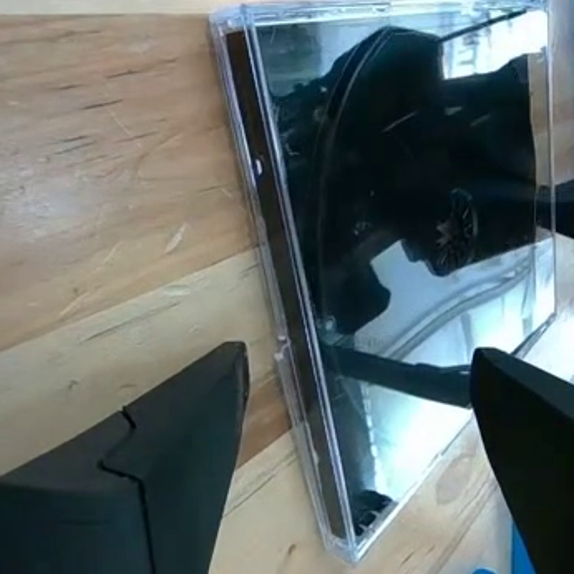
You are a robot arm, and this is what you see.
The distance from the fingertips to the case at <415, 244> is 2 inches.
